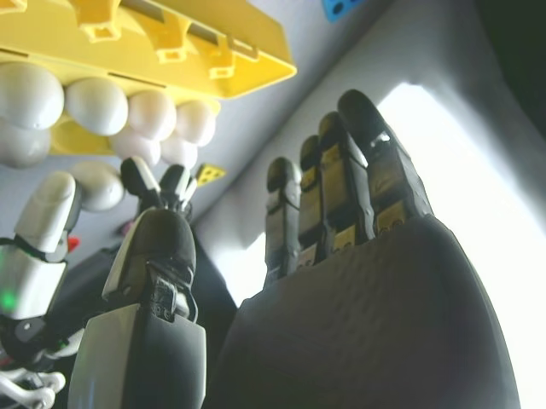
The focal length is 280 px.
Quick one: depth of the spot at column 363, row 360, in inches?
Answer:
2.3
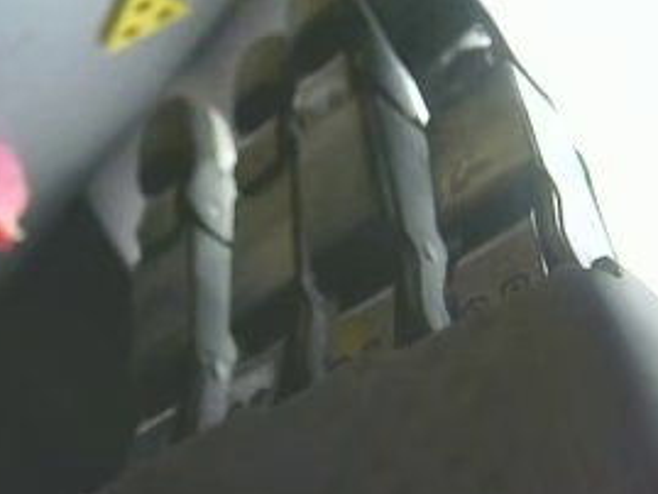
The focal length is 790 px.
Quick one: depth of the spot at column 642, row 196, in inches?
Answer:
16.5
